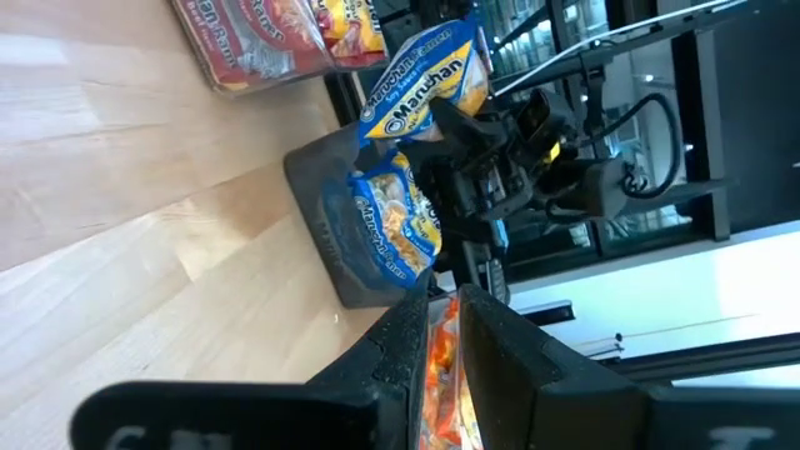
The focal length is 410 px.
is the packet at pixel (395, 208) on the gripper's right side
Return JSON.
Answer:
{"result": false}
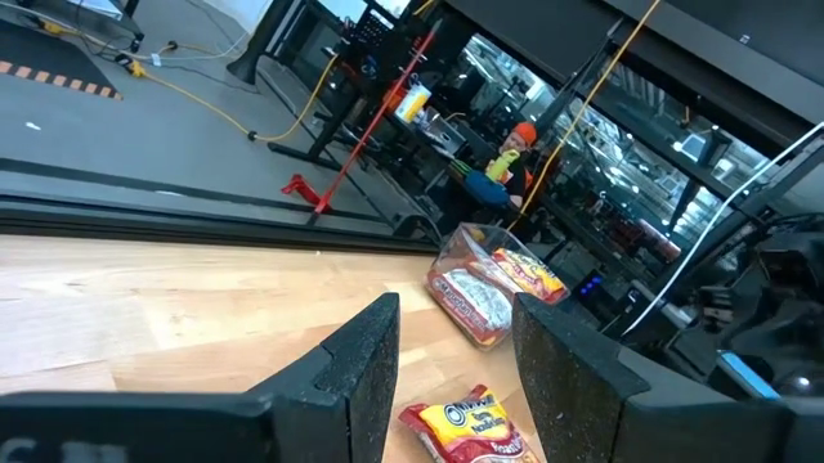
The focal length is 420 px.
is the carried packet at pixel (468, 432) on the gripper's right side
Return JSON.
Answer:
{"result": true}
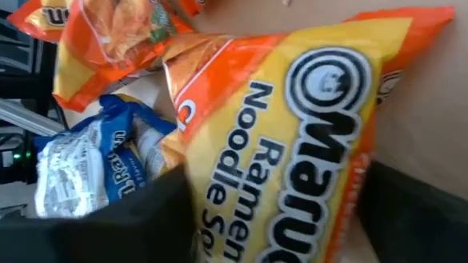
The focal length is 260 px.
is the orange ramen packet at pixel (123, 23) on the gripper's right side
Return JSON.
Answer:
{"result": false}
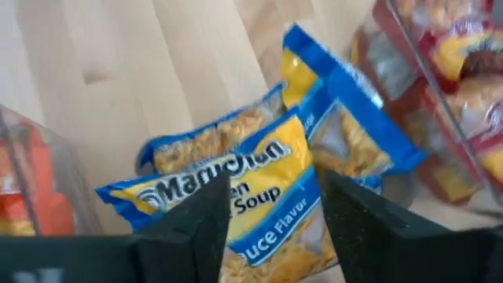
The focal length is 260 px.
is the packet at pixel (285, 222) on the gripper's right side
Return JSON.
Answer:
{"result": true}
